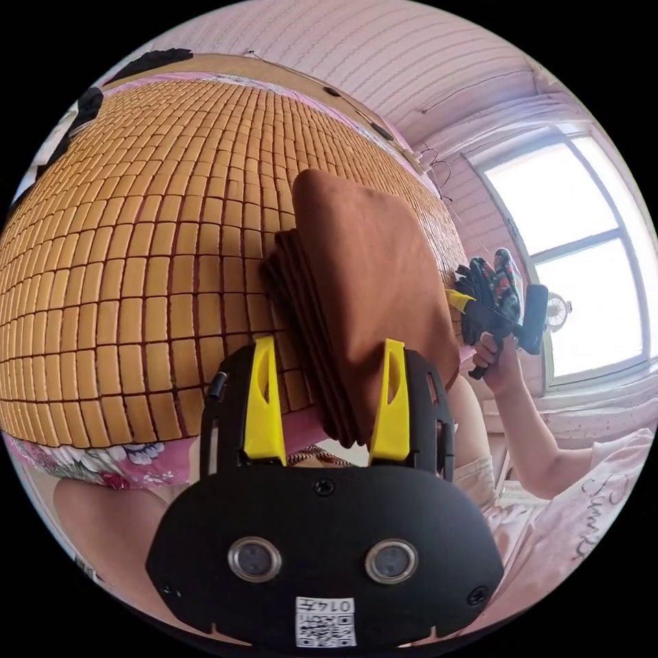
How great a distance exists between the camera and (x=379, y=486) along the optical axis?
0.148ft

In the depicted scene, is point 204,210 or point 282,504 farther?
point 204,210

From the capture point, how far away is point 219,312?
146mm

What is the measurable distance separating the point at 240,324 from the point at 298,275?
0.213ft

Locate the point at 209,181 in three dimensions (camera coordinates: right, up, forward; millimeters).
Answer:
(-141, 177, 151)

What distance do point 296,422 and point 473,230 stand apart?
5.793ft

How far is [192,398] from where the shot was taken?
0.392ft

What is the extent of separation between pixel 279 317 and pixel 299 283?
0.05 m

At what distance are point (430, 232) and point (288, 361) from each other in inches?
24.48

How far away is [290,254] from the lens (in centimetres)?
14.5

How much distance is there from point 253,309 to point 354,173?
0.39m

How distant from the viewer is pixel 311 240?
0.406 ft

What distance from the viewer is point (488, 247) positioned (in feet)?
3.58

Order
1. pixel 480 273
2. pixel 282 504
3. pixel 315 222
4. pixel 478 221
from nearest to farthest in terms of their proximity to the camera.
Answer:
pixel 282 504, pixel 315 222, pixel 480 273, pixel 478 221

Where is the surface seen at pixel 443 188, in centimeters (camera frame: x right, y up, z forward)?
(97.4, 128.8, 122.7)

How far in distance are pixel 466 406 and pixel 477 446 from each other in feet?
0.31

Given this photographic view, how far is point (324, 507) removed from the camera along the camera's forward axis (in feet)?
0.13

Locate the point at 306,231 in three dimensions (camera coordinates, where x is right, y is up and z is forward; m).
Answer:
(-0.018, 0.074, 0.124)

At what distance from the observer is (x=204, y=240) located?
0.475ft

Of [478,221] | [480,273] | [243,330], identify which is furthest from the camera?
[478,221]

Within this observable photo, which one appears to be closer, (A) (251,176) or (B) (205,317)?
(B) (205,317)

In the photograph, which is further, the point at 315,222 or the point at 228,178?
the point at 228,178

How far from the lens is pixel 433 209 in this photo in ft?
2.18
